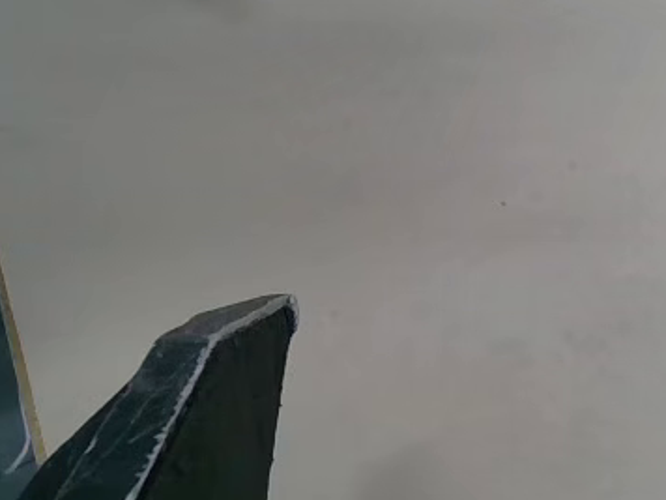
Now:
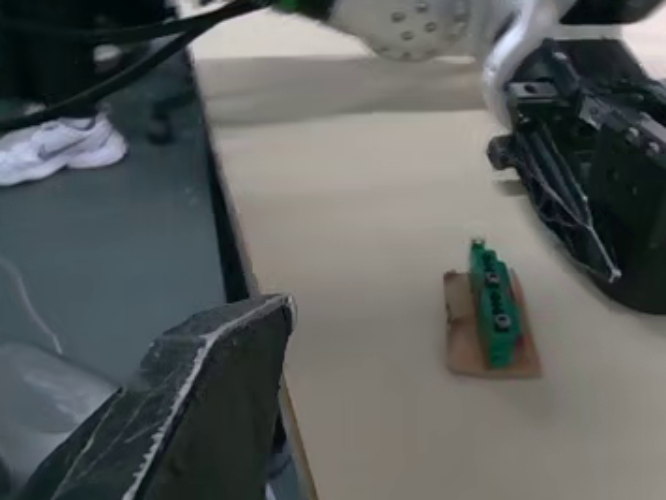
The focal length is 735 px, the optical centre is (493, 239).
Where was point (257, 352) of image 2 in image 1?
on the gripper
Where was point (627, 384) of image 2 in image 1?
out of view
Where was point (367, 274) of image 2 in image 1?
out of view
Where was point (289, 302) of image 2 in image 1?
on the gripper
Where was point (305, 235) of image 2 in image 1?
out of view
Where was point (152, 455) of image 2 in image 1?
on the gripper
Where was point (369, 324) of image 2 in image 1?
out of view
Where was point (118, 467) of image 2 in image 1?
on the gripper
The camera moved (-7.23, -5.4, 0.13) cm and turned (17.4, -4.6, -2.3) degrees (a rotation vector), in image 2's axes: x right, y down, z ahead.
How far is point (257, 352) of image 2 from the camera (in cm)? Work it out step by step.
In image 1: it moves with the camera, so can't triangulate
Depth ≈ 8.9 cm
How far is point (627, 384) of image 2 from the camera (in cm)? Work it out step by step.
In image 1: out of view, so can't triangulate
Depth ≈ 22.9 cm
